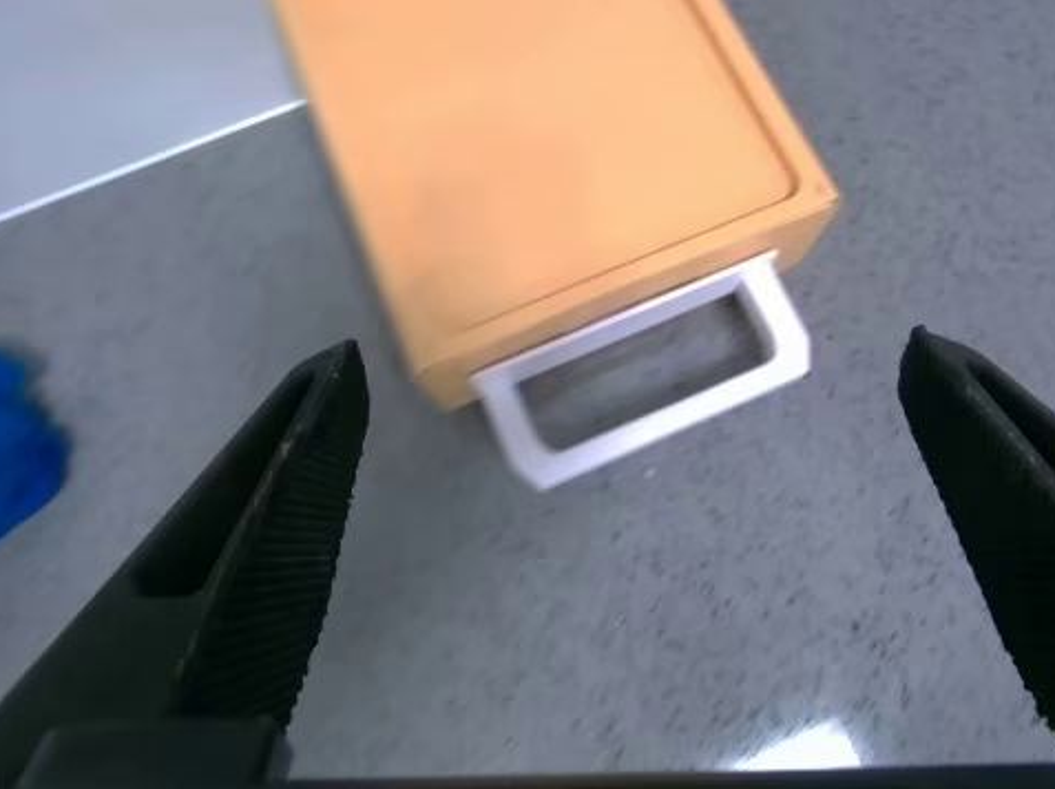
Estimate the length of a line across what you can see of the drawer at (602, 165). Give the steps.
Actual size ≈ 19.7 cm
Endpoints: (366, 259), (779, 96)
Size in pixels = √((779 - 366)² + (259 - 96)²) = 444 px
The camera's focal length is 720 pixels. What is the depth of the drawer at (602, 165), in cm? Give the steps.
Depth = focal length × actual size / size in pixels = 720 × 19.7 / 444 = 31.9 cm
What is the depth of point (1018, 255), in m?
0.378
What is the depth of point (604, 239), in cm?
30.8
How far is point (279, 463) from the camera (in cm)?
8.8
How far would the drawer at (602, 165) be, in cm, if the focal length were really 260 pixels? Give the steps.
Depth = focal length × actual size / size in pixels = 260 × 19.7 / 444 = 11.5 cm
